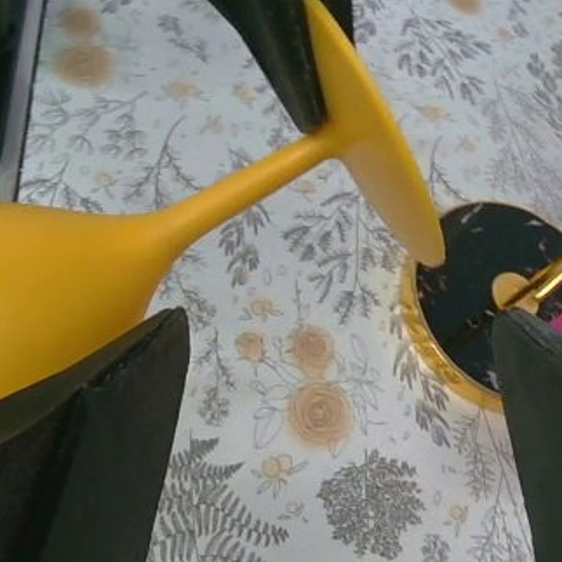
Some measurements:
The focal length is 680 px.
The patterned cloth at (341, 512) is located 27.1 centimeters from the end effector's fingertips.
